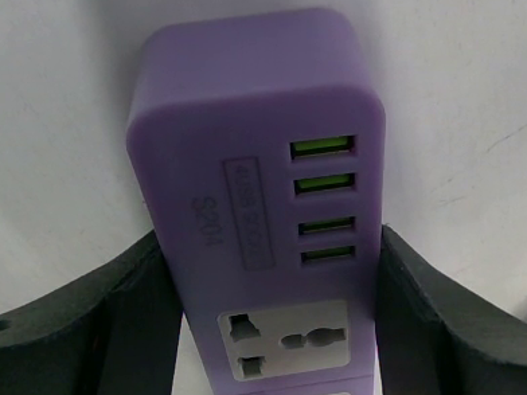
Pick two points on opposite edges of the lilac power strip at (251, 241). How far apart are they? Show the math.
Physical size ~ 4.6 cm
Edge pixels: (164, 252), (380, 225)
Size in the image = sqrt((380 - 164)**2 + (252 - 225)**2) = 218 px
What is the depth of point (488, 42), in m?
0.12
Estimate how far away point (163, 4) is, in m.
0.10
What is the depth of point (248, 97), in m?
0.09
